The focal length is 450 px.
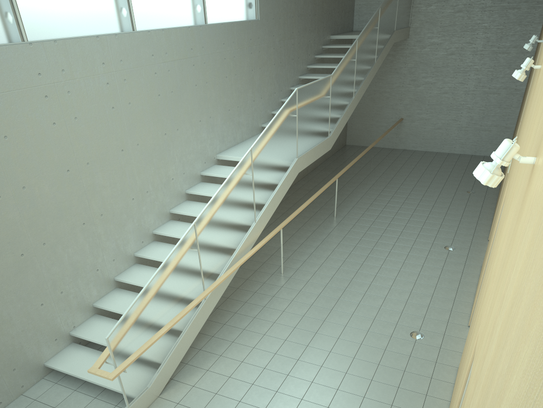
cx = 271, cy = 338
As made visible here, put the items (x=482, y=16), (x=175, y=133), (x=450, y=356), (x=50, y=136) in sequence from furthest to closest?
(x=482, y=16)
(x=175, y=133)
(x=450, y=356)
(x=50, y=136)

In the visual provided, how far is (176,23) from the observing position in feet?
21.0

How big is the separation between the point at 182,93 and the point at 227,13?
1.83m

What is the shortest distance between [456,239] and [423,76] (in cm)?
666

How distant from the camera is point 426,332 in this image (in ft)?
20.3

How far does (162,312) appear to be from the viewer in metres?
5.06

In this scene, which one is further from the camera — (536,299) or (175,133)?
(175,133)

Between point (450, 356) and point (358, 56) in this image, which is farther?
point (358, 56)

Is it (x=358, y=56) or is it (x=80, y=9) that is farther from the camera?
(x=358, y=56)

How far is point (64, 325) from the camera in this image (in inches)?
229

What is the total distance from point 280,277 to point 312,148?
2354 millimetres

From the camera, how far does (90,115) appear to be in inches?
213

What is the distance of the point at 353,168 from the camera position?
40.4ft

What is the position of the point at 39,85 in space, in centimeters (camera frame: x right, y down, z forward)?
(-245, -267, 475)

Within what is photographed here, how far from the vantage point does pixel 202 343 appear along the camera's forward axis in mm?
6169

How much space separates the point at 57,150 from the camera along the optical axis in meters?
5.12

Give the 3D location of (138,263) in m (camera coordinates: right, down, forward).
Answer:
(-2.01, -1.14, 6.81)

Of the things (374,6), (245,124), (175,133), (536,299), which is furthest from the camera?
(374,6)

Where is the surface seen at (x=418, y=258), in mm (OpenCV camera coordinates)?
(2593, -1409, 7938)

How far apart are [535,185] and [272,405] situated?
3.97 m

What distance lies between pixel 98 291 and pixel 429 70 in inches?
442

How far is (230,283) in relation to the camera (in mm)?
7457

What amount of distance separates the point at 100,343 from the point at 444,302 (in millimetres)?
4931
